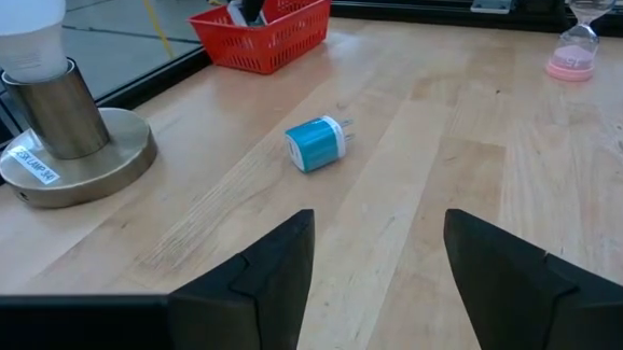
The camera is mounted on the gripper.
Q1. How far in the gripper's pointing direction does the bulb lie beyond the fingertips?
A1. Looks like 11.4 cm.

Q2. Calculate the tool-frame translation, excluding approach, that aligns the gripper with the bulb.
A2. Correction is 19.5 cm to the left and 4.1 cm up.

